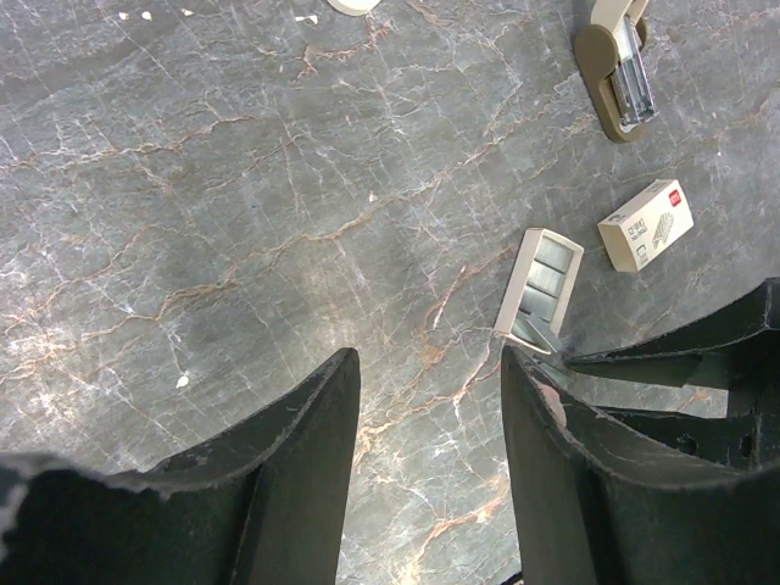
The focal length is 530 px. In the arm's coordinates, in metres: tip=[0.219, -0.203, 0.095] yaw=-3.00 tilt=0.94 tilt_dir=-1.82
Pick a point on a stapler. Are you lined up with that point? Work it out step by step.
Stapler: at (611, 39)
Spot straight below the gripper: (336, 331)
Error right in the image ≈ 0.129 m
Error up in the image ≈ 0.138 m
Image right, in the arm's axes = (cos(yaw), sin(yaw)) = (cos(-3.00), sin(-3.00)) = (-0.990, -0.141)
Image up, in the arm's axes = (-sin(yaw), cos(yaw)) = (0.141, -0.990)
Move = error right × image right + error up × image up = 0.129 × (-0.990, -0.141) + 0.138 × (0.141, -0.990) = (-0.108, -0.155) m
New position = tip + move = (0.219, -0.203) + (-0.108, -0.155) = (0.111, -0.358) m
Length of the move = √((-0.108)² + (-0.155)²) = 0.189 m
Lined up (within 0.02 m)? 0.189 ≥ 0.02, so no
